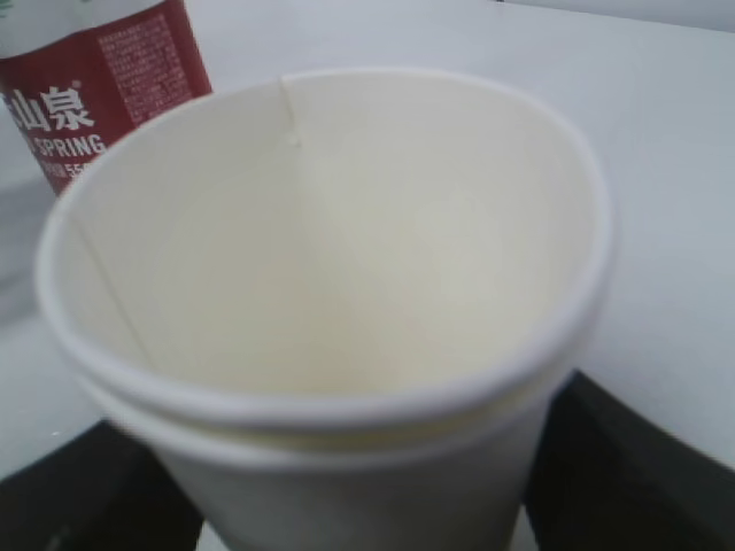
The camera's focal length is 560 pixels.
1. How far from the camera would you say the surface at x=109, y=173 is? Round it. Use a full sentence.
The depth of the surface at x=109, y=173 is 0.08 metres.
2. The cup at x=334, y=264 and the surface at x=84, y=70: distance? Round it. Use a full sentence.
The segment joining the cup at x=334, y=264 and the surface at x=84, y=70 has a length of 0.09 metres.
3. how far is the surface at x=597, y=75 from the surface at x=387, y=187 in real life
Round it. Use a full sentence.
The distance of the surface at x=387, y=187 from the surface at x=597, y=75 is about 0.24 metres.
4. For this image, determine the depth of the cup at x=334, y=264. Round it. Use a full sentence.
The distance from the camera to the cup at x=334, y=264 is 0.12 metres.
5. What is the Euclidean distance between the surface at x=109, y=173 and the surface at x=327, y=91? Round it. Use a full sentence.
Taking depth into account, the surface at x=109, y=173 and the surface at x=327, y=91 are 0.04 metres apart.
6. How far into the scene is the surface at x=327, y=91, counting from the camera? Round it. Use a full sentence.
The depth of the surface at x=327, y=91 is 0.10 metres.
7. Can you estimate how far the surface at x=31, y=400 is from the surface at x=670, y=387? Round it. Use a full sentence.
Measured in 3D, the distance from the surface at x=670, y=387 to the surface at x=31, y=400 is 0.19 metres.
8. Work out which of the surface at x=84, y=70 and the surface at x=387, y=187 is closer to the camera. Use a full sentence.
In the depth comparison of the surface at x=84, y=70 and the surface at x=387, y=187, the closer one is the surface at x=387, y=187.
